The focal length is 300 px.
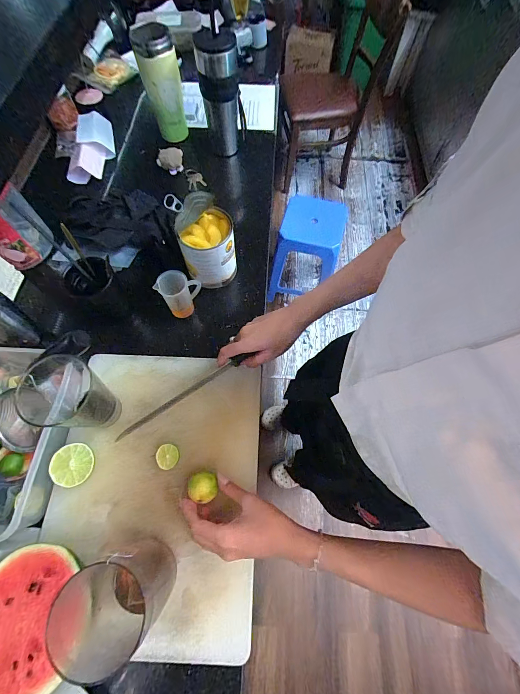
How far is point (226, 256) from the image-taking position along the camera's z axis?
1.760 ft

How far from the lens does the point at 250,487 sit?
1.492 feet

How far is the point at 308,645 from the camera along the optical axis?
101.5cm

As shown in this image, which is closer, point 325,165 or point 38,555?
point 38,555

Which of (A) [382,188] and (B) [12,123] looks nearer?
(B) [12,123]

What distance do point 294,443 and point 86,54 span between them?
1.395 metres

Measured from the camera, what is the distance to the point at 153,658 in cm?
36.5

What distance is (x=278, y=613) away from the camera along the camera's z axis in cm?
105.7

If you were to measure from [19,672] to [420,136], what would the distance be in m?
2.821

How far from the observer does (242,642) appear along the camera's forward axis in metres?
0.374

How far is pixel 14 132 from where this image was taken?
594mm

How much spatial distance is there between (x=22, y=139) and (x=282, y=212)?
1553 mm

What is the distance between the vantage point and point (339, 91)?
152.4cm

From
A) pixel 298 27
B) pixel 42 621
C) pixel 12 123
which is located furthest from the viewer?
pixel 298 27

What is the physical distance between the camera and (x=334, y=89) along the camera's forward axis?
4.916ft

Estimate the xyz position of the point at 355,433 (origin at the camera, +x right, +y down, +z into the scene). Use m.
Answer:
(0.093, 0.084, 0.290)

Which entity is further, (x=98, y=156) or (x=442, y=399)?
(x=98, y=156)

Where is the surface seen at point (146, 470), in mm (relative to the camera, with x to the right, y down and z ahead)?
(-172, 188, 453)

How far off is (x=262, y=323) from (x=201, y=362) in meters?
0.141

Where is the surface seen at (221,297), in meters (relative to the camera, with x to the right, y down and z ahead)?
(-0.077, -0.098, 0.591)

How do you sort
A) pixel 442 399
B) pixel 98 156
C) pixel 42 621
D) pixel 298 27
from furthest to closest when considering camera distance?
pixel 298 27, pixel 98 156, pixel 42 621, pixel 442 399

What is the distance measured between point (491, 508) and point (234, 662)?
392 mm

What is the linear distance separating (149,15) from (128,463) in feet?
3.998
